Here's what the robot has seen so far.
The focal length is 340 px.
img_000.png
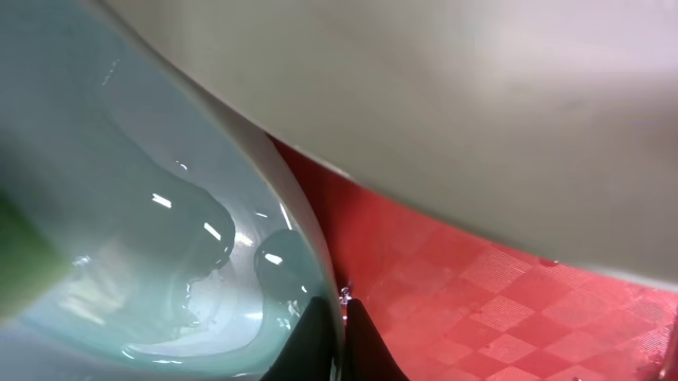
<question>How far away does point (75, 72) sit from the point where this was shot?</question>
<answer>7.9cm</answer>
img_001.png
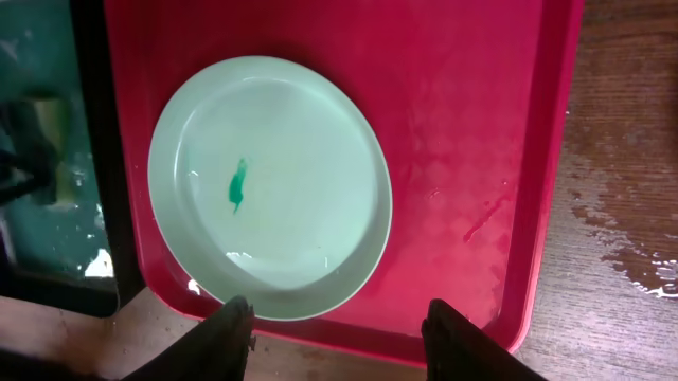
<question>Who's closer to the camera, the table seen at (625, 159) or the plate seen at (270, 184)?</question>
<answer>The table</answer>
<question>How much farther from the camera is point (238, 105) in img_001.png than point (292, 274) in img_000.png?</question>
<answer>15.2cm</answer>
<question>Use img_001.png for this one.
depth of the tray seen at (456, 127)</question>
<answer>21.3cm</answer>
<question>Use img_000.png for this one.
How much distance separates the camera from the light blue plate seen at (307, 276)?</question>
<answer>9.5cm</answer>
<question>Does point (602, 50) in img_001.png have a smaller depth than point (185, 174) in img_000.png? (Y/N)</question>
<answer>N</answer>
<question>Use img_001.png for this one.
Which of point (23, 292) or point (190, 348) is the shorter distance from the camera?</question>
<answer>Point (190, 348)</answer>
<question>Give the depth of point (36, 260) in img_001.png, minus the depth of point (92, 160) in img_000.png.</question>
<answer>25.3cm</answer>
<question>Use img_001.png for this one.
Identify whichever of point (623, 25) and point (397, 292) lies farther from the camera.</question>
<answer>Point (397, 292)</answer>
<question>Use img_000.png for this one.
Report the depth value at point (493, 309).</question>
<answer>9.3cm</answer>
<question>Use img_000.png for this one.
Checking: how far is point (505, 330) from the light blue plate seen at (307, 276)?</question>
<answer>5.9cm</answer>
